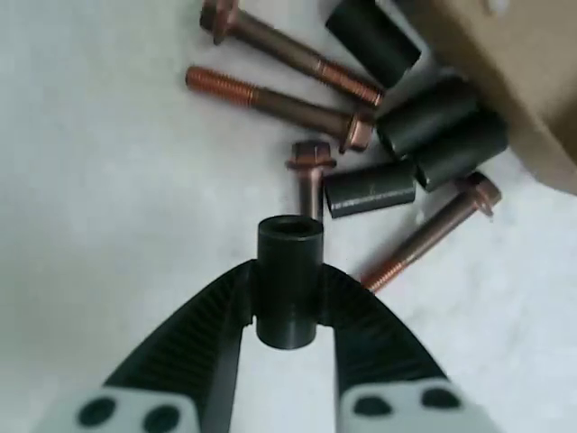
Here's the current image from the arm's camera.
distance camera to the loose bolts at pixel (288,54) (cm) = 15.9
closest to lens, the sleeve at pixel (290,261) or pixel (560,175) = sleeve at pixel (290,261)
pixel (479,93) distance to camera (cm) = 16.3
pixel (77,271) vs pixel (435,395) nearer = pixel (435,395)
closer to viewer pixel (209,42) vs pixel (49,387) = pixel (209,42)
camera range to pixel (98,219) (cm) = 18.2
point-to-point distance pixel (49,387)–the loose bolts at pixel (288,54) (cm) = 19.2
